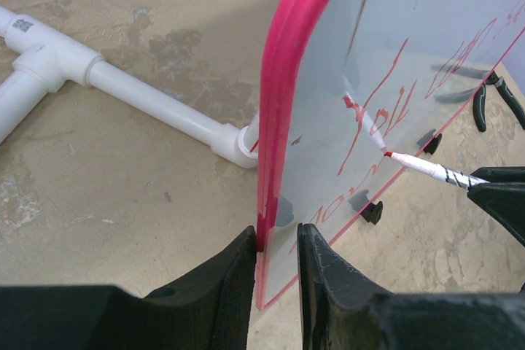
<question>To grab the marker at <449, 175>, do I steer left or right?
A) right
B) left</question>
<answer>A) right</answer>
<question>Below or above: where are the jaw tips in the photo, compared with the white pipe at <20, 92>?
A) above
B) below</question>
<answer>B) below</answer>
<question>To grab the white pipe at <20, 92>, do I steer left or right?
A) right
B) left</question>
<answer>B) left</answer>
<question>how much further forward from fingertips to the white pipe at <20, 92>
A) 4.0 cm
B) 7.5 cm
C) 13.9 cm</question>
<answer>C) 13.9 cm</answer>
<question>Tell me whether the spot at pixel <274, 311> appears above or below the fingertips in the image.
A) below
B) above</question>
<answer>A) below</answer>
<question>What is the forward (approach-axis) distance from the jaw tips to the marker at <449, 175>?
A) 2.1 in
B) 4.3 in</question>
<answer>A) 2.1 in</answer>
